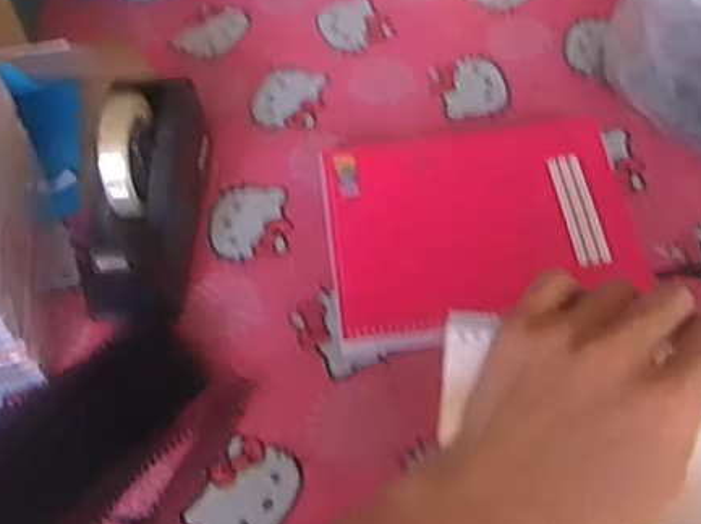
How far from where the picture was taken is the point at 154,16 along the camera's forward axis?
3.403 feet

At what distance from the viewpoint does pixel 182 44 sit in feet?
3.274

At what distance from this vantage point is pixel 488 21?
98.3cm

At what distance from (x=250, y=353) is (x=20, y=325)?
0.183 metres

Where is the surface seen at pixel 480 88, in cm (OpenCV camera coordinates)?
(13.0, -17.5, 92.7)

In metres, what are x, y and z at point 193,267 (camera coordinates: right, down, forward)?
(-0.139, 0.005, 0.825)

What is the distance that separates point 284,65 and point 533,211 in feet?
1.061

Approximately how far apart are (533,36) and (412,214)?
0.280 meters

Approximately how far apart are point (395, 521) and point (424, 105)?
0.615 metres

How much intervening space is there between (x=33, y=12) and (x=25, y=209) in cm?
32.7

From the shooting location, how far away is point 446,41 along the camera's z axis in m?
0.968

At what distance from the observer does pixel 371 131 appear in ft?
2.963

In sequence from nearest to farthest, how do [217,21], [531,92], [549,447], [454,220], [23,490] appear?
[549,447], [23,490], [454,220], [531,92], [217,21]

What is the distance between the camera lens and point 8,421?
2.497 ft

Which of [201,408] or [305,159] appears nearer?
[201,408]

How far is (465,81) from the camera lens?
931mm

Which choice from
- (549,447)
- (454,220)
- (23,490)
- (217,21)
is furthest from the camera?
(217,21)

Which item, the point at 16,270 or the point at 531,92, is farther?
the point at 531,92

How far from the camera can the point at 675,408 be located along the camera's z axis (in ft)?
1.104

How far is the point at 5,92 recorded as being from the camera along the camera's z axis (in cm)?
77.4

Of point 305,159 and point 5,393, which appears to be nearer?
point 5,393

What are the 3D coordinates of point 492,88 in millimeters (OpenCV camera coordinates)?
(143, -175, 926)

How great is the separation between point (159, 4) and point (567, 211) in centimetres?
54.1
